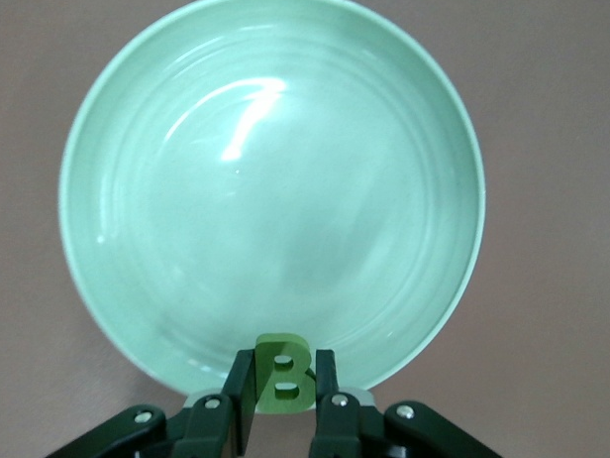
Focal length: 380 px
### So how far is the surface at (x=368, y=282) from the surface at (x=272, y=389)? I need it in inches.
3.2 inches

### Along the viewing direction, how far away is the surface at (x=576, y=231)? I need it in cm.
22.8 centimeters

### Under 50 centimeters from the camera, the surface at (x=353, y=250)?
Yes

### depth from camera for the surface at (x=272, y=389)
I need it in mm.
158 millimeters

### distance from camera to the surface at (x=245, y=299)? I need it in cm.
20.4 centimeters

